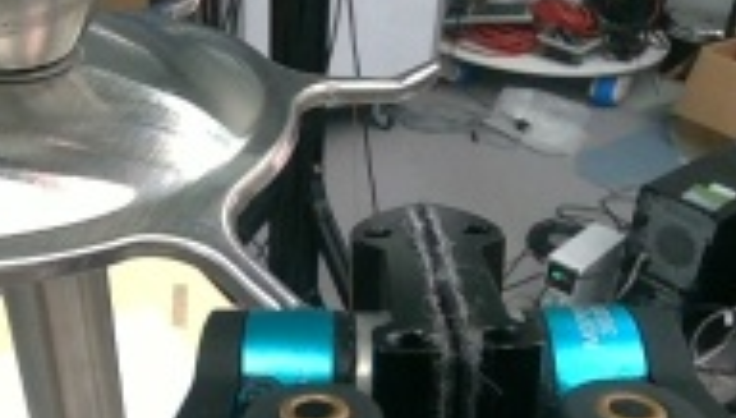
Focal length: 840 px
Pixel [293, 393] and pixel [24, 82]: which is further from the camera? Pixel [24, 82] is farther.
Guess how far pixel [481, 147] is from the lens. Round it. I'd say 251 cm.
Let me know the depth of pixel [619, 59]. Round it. Roughly 284 cm from the viewpoint.
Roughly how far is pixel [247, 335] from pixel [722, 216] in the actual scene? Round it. I get 155 cm.
